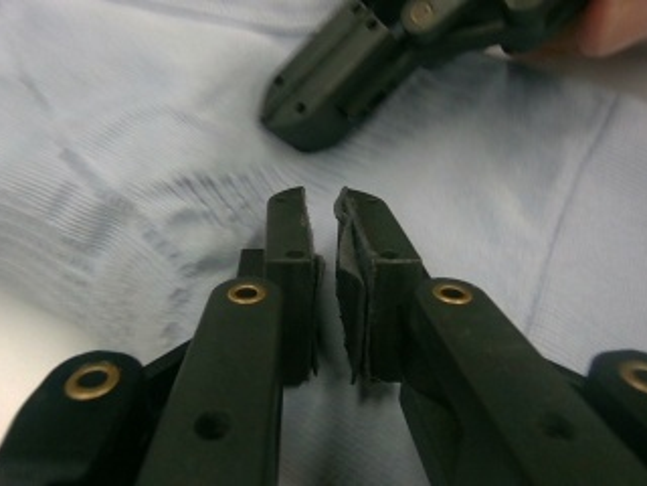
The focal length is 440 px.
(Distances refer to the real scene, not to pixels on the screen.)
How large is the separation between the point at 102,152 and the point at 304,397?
8.6 cm

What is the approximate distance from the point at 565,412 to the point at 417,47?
9.4 centimetres

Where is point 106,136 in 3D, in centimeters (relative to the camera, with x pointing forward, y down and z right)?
(12.2, -3.1, -6.3)

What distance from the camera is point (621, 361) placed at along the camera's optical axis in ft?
0.22

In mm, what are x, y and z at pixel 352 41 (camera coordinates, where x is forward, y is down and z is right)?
(116, -53, 8)

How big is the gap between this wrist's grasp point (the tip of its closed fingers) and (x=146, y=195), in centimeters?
4.3

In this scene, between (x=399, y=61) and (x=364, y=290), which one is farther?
(x=399, y=61)

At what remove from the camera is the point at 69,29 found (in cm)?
14.4

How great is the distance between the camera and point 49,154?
11.7cm

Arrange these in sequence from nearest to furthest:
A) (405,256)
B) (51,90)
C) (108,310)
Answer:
(405,256) < (108,310) < (51,90)

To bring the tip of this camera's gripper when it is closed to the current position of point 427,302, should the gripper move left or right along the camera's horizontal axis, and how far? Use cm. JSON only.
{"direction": "right", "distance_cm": 2.0}

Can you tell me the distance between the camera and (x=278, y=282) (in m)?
0.08

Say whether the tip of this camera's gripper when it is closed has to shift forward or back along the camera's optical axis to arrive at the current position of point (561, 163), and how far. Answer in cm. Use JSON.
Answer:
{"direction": "forward", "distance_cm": 2.4}

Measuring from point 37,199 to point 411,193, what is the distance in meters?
0.10

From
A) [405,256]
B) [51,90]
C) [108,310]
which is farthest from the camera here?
[51,90]

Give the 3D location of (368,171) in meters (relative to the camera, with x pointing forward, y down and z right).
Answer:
(0.128, -0.021, 0.013)

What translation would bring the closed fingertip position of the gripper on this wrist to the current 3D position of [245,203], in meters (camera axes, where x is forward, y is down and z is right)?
(0.008, -0.006, -0.017)

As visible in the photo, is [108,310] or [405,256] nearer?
[405,256]

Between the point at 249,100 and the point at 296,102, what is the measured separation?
2.4 centimetres

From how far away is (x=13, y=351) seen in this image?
122 millimetres

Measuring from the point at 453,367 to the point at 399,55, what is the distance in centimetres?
8.8

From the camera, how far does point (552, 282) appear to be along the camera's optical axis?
0.369 ft

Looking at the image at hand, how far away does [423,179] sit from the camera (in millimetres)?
127

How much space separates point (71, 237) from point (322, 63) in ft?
0.26

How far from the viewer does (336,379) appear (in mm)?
94

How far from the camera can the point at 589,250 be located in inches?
4.69
